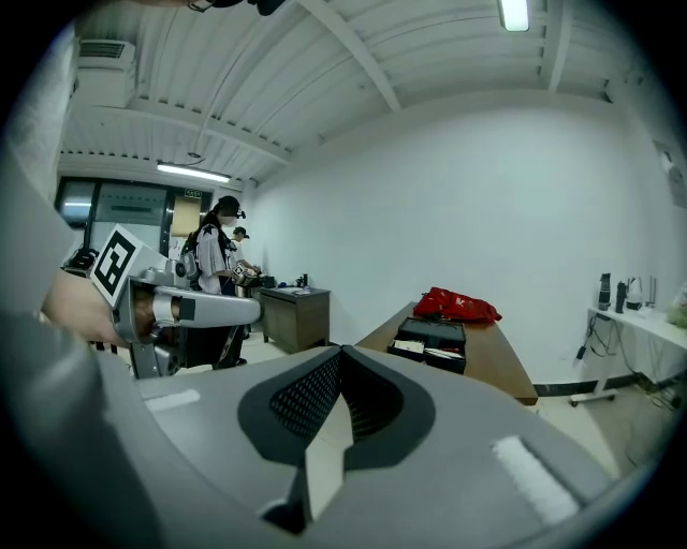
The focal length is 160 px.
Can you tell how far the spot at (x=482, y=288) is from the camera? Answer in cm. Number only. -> 96.3
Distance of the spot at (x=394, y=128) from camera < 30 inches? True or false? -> false
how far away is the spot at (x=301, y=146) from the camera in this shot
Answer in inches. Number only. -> 83.0
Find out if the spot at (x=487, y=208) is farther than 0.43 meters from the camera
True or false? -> true
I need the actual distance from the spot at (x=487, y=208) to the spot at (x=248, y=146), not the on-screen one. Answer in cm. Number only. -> 286.9
